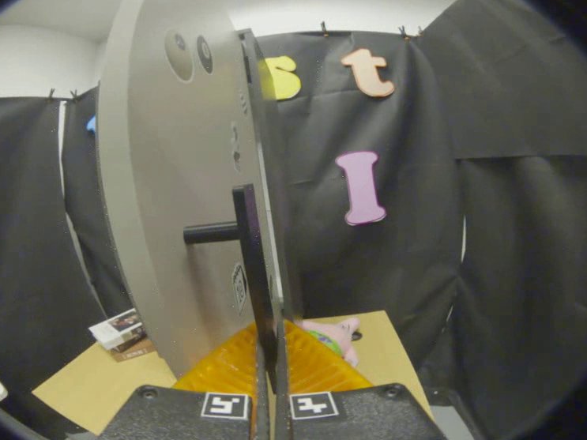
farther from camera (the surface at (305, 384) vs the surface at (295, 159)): the surface at (295, 159)
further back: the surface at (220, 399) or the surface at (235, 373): the surface at (235, 373)
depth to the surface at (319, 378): 3.0 in
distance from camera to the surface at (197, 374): 3.0 in
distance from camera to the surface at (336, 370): 3.2 in
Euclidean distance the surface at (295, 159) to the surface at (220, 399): 26.1 in
